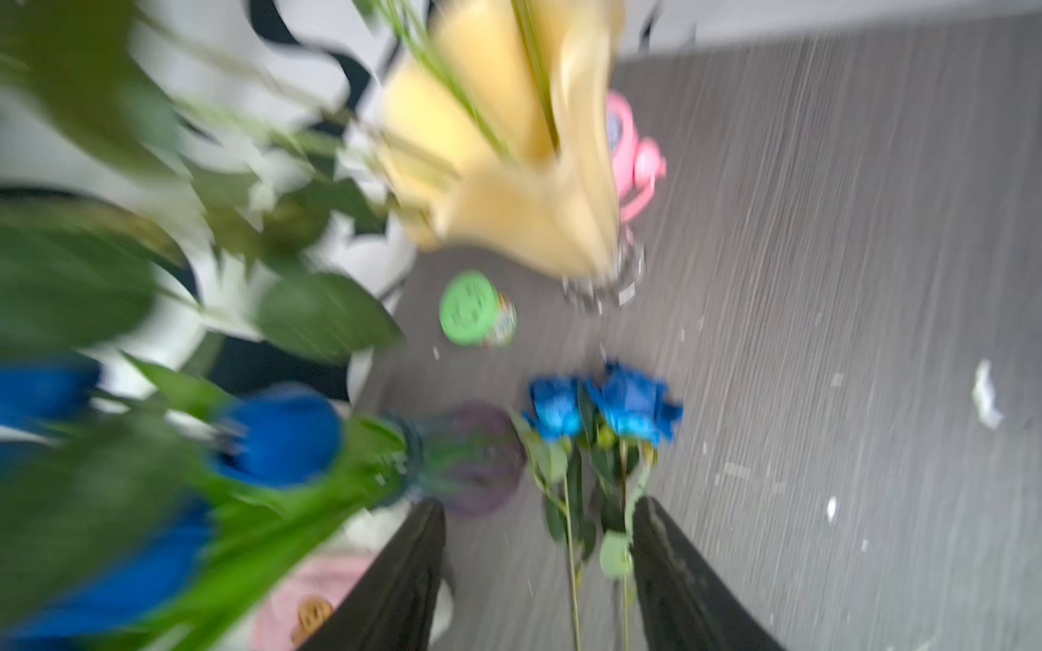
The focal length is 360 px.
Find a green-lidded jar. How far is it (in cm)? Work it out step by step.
Position in the image: (476, 309)
Opposite edges: (439, 308), (514, 308)
Size in the image = 514 - 439 = 75 px
Physical size ~ 7.9 cm
Distance = focal length * physical size / size in the image = 360 * 7.9 / 75 = 37.9 cm
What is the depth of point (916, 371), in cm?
24.4
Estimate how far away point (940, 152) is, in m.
0.272
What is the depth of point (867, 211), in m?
0.283
